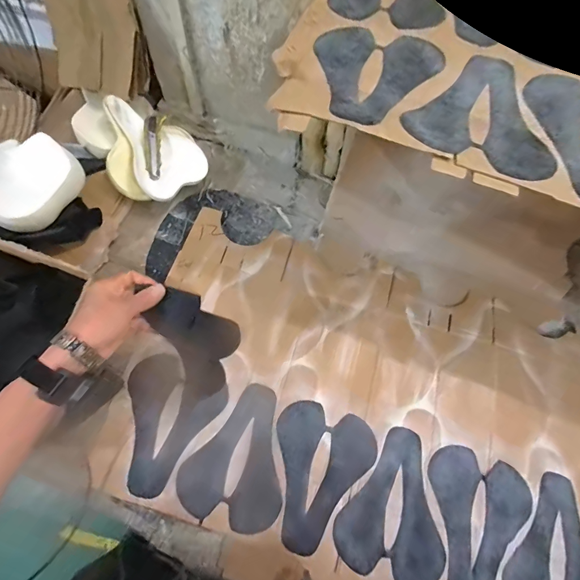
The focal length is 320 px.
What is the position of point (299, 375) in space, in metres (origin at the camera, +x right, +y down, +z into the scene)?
(0.020, 0.177, 0.656)

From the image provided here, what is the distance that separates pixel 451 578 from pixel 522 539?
5.89 inches

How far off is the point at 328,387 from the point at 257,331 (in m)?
0.19

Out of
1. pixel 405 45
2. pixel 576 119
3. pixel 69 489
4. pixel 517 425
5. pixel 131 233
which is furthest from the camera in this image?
pixel 131 233

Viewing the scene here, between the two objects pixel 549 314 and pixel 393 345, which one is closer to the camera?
pixel 393 345

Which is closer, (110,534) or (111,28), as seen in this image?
(110,534)

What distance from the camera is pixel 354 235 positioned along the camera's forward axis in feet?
2.49

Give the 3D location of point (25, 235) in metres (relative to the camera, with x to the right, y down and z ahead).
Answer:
(-0.521, -0.108, 0.626)

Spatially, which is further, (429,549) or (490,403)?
(490,403)

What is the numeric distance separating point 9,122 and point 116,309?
32.12 inches

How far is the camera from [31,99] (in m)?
0.82

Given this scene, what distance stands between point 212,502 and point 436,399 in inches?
18.73

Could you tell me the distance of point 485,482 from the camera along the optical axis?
0.60 m

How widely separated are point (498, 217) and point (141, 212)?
0.82 m

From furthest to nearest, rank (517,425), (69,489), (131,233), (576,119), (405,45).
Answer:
1. (131,233)
2. (517,425)
3. (69,489)
4. (405,45)
5. (576,119)

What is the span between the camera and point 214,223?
2.471ft

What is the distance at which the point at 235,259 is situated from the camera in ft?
2.40

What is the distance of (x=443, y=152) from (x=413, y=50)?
233mm

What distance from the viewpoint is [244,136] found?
808mm

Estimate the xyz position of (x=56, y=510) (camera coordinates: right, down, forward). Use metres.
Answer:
(-0.397, 0.376, 0.542)

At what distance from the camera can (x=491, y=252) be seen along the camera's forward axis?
734 millimetres

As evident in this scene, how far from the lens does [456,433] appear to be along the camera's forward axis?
626 millimetres

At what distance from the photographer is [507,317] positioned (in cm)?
74.0
